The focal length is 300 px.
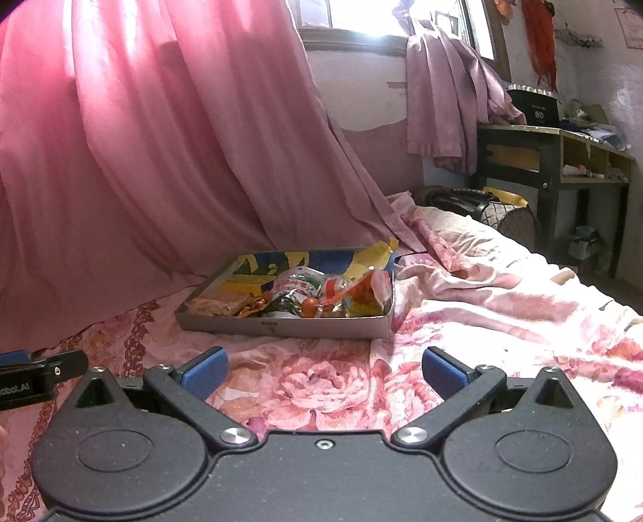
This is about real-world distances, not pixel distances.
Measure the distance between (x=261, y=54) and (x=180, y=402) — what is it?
77.9 centimetres

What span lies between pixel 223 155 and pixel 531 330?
2.321 ft

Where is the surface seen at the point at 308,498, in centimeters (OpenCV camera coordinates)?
(-0.3, 3.7, 4.0)

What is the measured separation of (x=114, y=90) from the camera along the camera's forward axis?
1.373 ft

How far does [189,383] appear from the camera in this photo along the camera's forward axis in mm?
95

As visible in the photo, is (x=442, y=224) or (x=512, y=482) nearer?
(x=512, y=482)

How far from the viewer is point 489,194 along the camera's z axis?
2.202ft

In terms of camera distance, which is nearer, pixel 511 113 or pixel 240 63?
pixel 240 63

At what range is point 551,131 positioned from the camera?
575mm

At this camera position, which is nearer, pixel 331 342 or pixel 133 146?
pixel 331 342

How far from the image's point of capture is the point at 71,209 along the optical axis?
50.6 cm

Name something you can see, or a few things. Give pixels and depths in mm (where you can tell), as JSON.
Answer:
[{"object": "cardboard box", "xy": [281, 327], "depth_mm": 422}, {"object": "floral bedsheet", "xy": [502, 321], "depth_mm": 385}, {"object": "snacks", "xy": [305, 295]}]

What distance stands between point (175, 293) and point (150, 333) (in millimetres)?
145

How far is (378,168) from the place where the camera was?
84.1 centimetres

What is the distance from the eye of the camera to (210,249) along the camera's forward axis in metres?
0.670

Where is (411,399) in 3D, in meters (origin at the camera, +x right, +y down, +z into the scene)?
(0.100, 0.140, 0.315)

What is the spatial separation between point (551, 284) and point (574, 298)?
4.3cm

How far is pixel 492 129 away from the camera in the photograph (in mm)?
768
